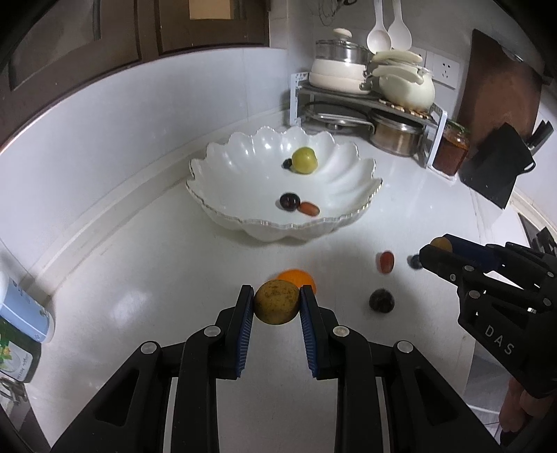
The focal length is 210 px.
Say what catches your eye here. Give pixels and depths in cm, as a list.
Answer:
- yellow-green fruit (304, 159): 34.9 cm
- small dark berry (287, 163): 38.3 cm
- reddish fruit (386, 262): 24.0 cm
- oval red fruit (308, 208): 29.6 cm
- speckled brown-yellow fruit (276, 302): 10.5 cm
- scalloped white bowl (216, 195): 30.8 cm

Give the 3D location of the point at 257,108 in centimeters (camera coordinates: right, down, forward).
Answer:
(-4.9, -33.3, 48.8)

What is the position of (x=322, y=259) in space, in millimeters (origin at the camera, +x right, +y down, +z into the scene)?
(58, 28, 262)

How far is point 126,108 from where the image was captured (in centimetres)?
23.3

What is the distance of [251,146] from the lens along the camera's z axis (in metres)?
0.379

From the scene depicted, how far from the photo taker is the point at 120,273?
24.4 centimetres

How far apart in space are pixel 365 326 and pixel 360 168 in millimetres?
241

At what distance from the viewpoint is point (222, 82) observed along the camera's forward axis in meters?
0.359

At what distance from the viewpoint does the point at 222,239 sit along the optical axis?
285mm

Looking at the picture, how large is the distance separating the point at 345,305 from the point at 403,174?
14.08 inches

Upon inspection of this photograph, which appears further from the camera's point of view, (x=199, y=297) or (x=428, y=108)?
(x=428, y=108)

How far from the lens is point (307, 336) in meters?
0.083

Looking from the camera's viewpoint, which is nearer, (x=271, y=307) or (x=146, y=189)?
(x=271, y=307)

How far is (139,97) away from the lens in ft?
0.789

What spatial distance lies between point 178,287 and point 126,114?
285 millimetres

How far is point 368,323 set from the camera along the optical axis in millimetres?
202

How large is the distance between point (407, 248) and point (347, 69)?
0.434m

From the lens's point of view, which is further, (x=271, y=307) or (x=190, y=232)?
(x=190, y=232)
